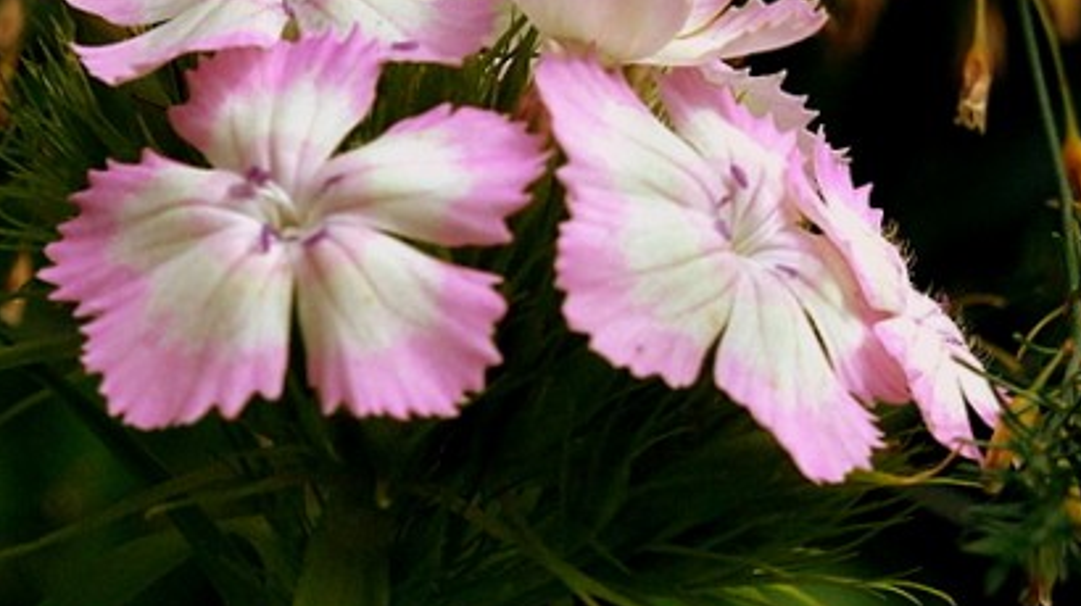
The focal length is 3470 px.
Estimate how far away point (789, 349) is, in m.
0.198
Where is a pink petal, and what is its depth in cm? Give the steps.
Pixel: (172, 293)
Edges: (109, 167), (233, 414)
Apparent size = sqrt((233 - 109)^2 + (414 - 167)^2) = 276 px
Actual size: about 1.5 cm
Depth = focal length * actual size / apparent size = 3470 * 1.5 / 276 = 18.9 cm
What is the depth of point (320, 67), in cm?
20.0
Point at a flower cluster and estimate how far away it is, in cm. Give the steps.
Pixel: (454, 177)
Edges: (83, 59), (961, 335)
Apparent size = sqrt((961 - 83)^2 + (335 - 59)^2) = 920 px
Actual size: about 5.3 cm
Depth = focal length * actual size / apparent size = 3470 * 5.3 / 920 = 20.0 cm
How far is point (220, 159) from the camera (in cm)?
19.9
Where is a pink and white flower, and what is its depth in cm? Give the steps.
Pixel: (296, 246)
Edges: (59, 299), (539, 172)
Apparent size = sqrt((539 - 59)^2 + (299 - 172)^2) = 497 px
Actual size: about 2.8 cm
Depth = focal length * actual size / apparent size = 3470 * 2.8 / 497 = 19.5 cm
